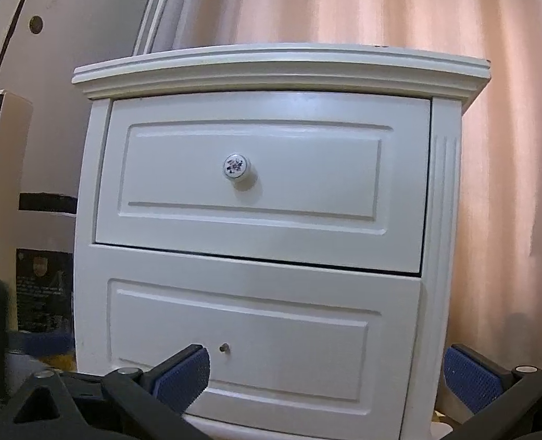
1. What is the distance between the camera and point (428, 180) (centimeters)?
Point (428, 180) sits about 38.1 centimeters away.
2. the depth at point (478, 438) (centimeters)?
5.4 centimeters from the camera.
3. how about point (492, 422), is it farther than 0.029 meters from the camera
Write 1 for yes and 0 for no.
1
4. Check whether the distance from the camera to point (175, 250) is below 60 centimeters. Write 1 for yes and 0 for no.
1
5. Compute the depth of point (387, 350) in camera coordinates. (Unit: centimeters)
36.9 centimeters or so.
